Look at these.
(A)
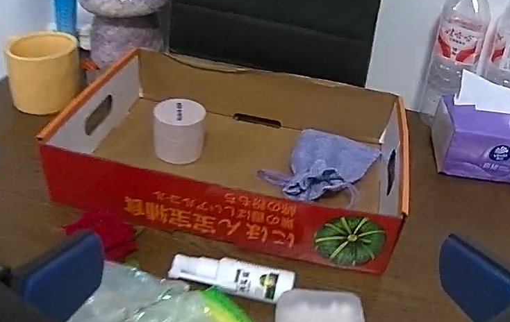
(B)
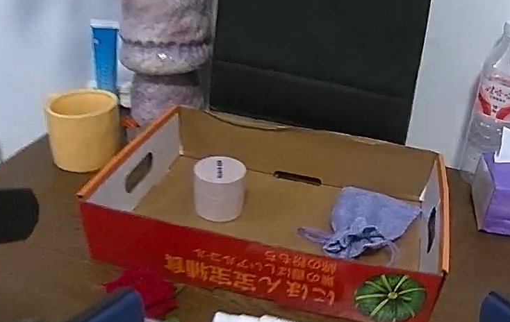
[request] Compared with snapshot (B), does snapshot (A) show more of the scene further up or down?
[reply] down
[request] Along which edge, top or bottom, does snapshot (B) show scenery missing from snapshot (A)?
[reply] top
